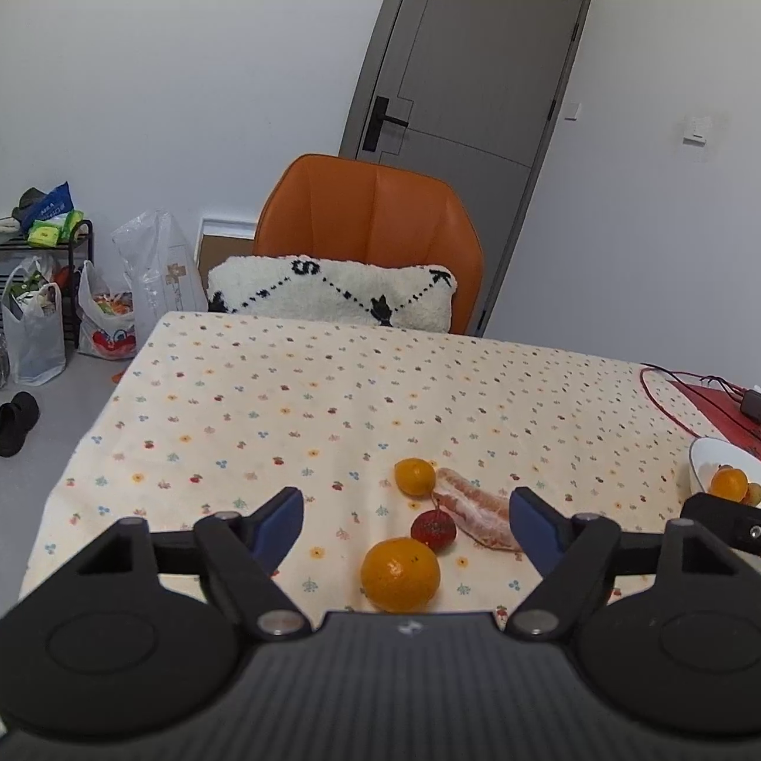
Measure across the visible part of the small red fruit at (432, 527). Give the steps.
Actual span ≈ 2.5 cm
Edges: (416, 517), (453, 541)
Apparent span = √((453 - 416)² + (541 - 517)²) = 44 px
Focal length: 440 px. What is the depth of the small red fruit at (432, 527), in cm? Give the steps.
Distance = focal length · actual span / apparent span = 440 · 2.5 / 44 = 25.0 cm
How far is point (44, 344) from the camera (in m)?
1.145
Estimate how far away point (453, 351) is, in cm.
48.7
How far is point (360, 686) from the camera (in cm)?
4.6
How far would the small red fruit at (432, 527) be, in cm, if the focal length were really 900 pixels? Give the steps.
Distance = focal length · actual span / apparent span = 900 · 2.5 / 44 = 51.1 cm
